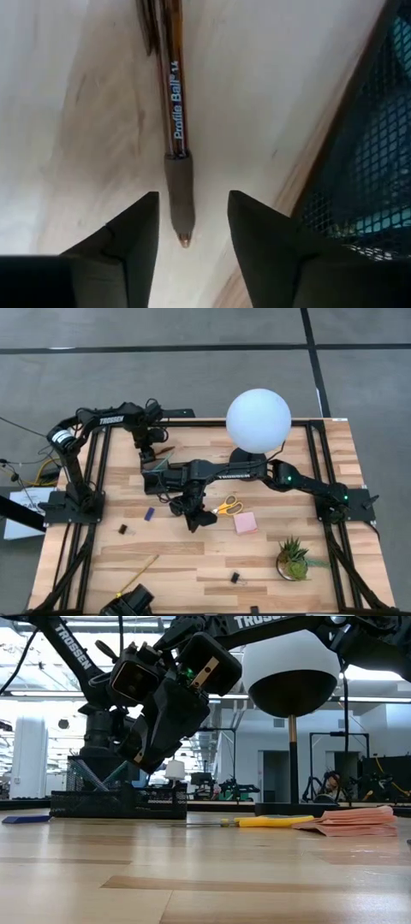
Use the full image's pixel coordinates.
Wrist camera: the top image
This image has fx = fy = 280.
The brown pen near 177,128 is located 32 millimetres from the end effector's fingertips.
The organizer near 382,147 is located 85 millimetres from the end effector's fingertips.
